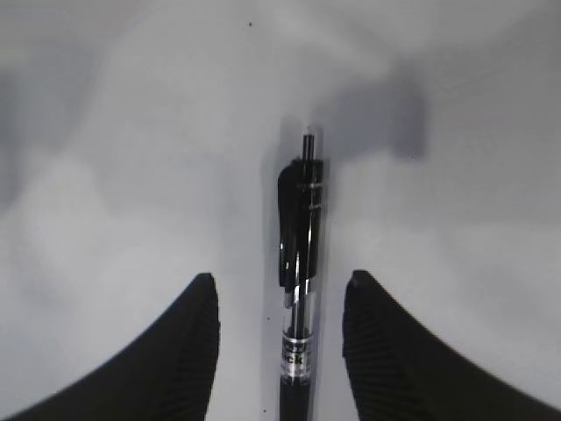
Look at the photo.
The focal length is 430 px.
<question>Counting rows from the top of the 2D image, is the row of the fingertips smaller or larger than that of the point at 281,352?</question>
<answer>smaller</answer>
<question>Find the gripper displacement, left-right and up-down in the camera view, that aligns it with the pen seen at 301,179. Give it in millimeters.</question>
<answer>right by 9 millimetres, up by 16 millimetres</answer>
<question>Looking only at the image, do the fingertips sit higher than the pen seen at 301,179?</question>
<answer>no</answer>
